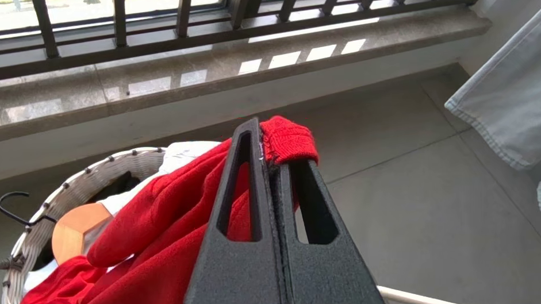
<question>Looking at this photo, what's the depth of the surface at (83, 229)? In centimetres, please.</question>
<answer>52.9 cm</answer>
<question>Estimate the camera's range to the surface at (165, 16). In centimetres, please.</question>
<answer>79.8 cm</answer>
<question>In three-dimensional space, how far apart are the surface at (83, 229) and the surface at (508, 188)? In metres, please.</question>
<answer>1.317 m</answer>
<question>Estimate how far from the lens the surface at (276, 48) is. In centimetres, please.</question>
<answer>93.7 cm</answer>
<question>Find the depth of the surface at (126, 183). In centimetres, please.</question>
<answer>64.0 cm</answer>
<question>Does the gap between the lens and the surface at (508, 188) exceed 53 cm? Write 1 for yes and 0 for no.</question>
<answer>1</answer>
